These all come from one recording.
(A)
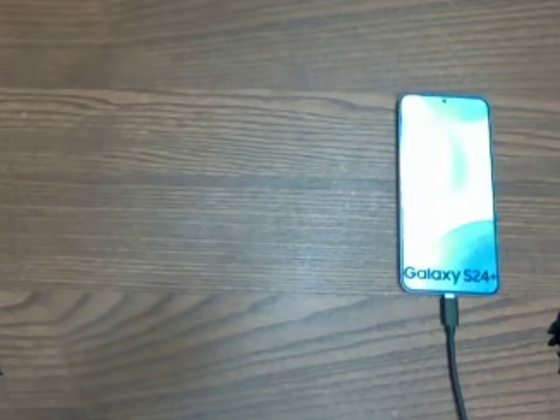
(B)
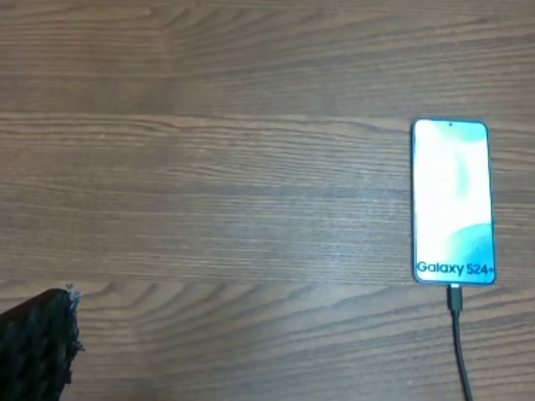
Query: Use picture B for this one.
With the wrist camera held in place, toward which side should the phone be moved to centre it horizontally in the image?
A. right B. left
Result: B
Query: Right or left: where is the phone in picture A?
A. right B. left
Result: A
